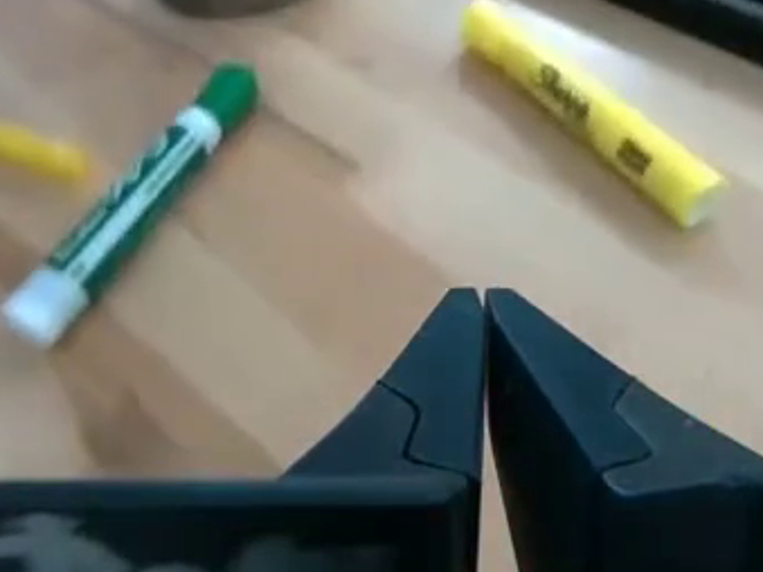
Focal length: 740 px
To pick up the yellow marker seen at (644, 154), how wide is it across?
18 millimeters.
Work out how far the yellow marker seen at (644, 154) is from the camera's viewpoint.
226 millimeters.
